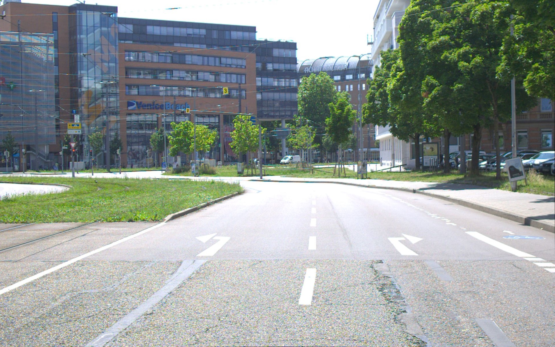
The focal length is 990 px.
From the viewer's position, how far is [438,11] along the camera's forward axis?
50.3 m

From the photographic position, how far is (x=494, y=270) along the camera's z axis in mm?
13113

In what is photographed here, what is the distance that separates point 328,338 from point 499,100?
40855 mm

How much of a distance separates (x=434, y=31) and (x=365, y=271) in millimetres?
38113

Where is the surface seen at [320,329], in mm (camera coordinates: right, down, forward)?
(384, 1367, 8542)

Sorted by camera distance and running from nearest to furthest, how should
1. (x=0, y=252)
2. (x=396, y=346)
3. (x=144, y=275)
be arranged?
(x=396, y=346) → (x=144, y=275) → (x=0, y=252)

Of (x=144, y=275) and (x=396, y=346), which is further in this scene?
(x=144, y=275)

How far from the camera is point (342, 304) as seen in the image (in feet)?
33.3

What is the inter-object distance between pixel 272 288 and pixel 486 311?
259 cm

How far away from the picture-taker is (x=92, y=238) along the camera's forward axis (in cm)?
1839

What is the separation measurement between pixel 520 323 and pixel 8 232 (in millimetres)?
13505

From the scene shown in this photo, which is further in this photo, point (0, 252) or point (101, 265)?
point (0, 252)

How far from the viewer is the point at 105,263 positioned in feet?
45.6

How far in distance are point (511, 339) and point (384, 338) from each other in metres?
1.05

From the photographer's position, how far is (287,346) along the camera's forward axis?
789cm

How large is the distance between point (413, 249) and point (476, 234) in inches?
165

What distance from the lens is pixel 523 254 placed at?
51.2 ft

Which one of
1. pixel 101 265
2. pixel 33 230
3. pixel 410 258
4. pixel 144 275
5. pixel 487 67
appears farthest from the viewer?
pixel 487 67

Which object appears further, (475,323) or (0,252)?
(0,252)

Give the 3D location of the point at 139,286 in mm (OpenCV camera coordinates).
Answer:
(-1570, 1339, 11455)

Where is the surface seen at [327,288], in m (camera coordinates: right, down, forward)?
(0.59, 1.33, 11.19)

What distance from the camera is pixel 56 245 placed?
17.1 metres

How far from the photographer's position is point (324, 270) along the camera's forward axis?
13026mm
